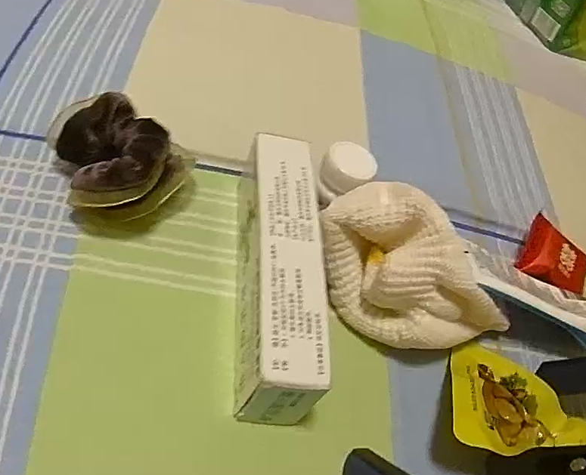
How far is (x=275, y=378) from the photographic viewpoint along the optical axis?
191mm

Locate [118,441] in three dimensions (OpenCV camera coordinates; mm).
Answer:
(-65, 77, 196)

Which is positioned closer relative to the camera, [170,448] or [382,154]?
[170,448]

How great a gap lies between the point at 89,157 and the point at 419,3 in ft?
1.205

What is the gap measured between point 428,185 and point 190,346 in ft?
0.598

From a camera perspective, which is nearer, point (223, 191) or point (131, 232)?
point (131, 232)

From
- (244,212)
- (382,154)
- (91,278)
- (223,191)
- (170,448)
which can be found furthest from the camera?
(382,154)

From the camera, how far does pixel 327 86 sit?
1.185 feet

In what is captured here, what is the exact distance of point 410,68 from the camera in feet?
1.337

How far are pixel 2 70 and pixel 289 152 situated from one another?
0.176 m

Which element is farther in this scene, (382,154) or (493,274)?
(382,154)

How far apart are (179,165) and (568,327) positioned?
21.6cm

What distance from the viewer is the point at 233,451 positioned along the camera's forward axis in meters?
0.208

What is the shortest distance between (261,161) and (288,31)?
0.176m

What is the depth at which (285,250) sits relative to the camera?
0.225 m

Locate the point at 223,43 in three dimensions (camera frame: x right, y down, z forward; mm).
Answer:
(-41, -129, 356)

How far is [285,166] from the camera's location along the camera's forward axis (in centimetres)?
25.6

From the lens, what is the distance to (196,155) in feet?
0.958

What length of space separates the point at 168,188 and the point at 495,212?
0.208 meters

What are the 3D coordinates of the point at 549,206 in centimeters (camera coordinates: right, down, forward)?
(18.3, -2.7, 37.2)

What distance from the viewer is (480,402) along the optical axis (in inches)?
9.38

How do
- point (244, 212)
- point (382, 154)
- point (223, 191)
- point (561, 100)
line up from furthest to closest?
point (561, 100) > point (382, 154) > point (223, 191) > point (244, 212)

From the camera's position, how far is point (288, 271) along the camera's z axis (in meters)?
0.220
